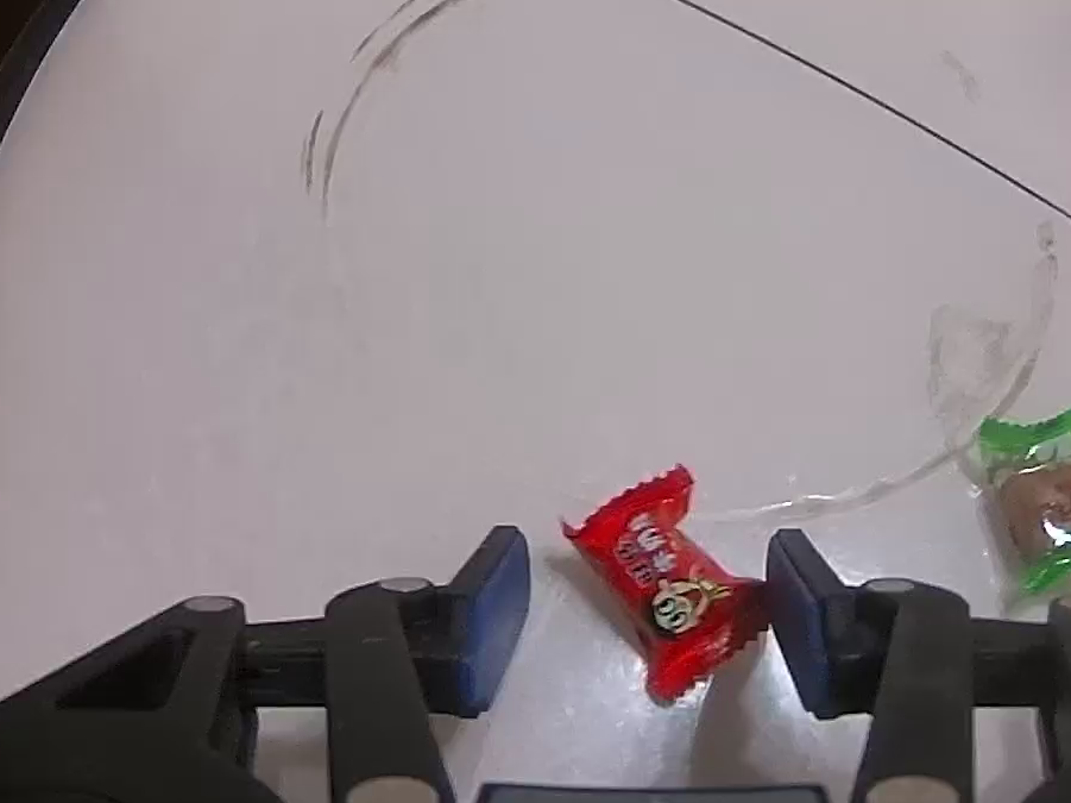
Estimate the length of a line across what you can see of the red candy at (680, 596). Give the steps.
Actual size ~ 3.9 cm
Edge pixels: (624, 491), (718, 665)
Size in the image = sqrt((718 - 624)**2 + (665 - 491)**2) = 198 px
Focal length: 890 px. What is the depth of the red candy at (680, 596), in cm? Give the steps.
Depth = focal length * actual size / size in the image = 890 * 3.9 / 198 = 17.5 cm
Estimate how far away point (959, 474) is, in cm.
20.1
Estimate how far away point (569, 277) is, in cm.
22.0
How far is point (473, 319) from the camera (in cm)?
21.1
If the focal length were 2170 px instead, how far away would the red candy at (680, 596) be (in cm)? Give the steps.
Depth = focal length * actual size / size in the image = 2170 * 3.9 / 198 = 42.7 cm
